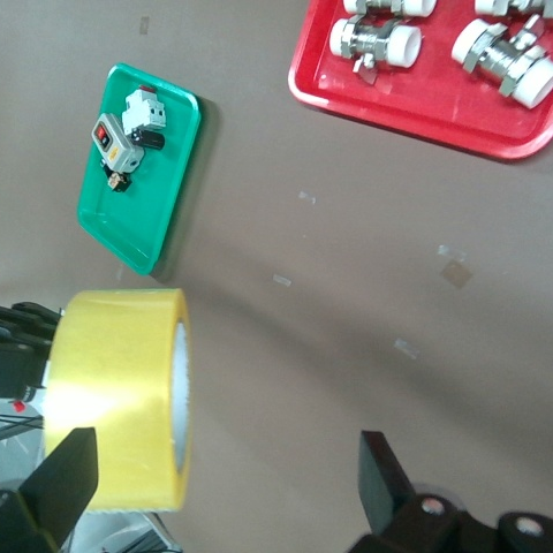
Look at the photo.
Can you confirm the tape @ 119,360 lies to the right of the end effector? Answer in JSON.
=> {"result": false}
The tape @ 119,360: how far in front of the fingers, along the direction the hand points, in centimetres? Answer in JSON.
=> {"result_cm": 5.4}
